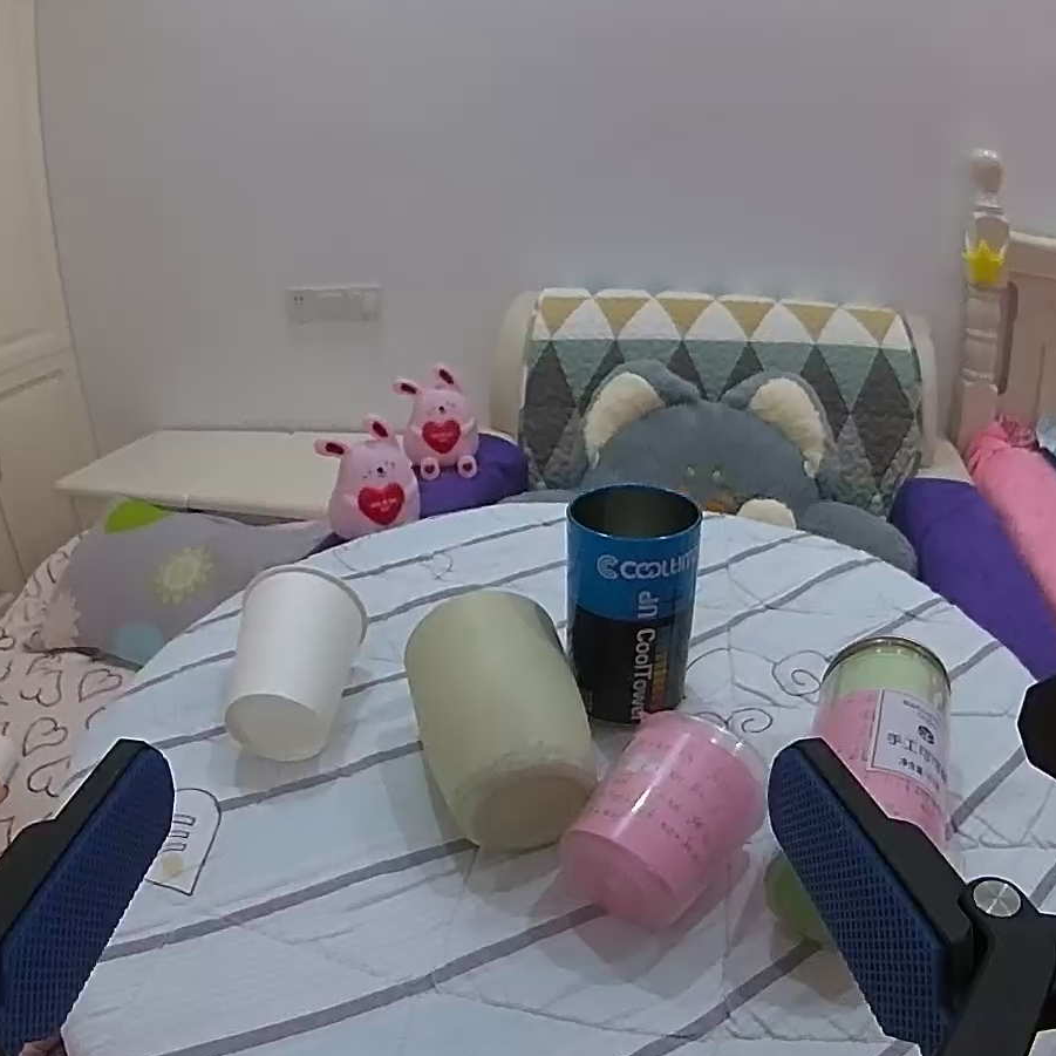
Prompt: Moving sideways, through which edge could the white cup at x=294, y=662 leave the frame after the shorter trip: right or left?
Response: left

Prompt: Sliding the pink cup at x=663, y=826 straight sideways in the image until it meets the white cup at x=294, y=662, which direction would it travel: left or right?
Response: left

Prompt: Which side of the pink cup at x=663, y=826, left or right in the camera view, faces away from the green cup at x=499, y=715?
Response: right

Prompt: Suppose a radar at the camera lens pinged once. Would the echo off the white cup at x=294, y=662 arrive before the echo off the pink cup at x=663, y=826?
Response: no

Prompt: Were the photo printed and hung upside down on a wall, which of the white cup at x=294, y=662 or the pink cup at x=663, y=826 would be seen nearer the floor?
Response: the white cup

